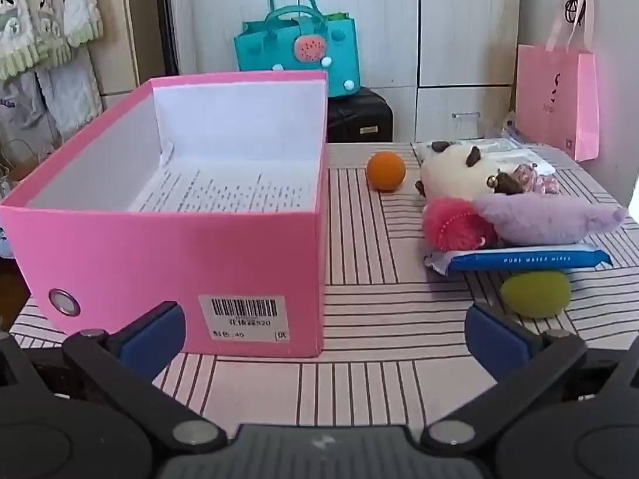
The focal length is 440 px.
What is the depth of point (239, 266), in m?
0.223
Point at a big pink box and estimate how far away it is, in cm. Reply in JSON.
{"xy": [178, 219], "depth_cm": 20.9}
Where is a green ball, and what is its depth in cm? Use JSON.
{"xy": [535, 293], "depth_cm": 27.2}
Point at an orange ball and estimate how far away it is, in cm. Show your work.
Location: (386, 172)
Edges: (385, 150), (385, 192)
Span in pixels = 192 − 150 = 42 px
Real span ≈ 4.3 cm
Depth = focal length × real span / span in pixels = 440 × 4.3 / 42 = 45.0 cm
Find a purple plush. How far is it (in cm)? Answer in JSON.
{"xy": [547, 219], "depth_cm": 26.8}
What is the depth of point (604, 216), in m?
0.253
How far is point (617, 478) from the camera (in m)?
0.041
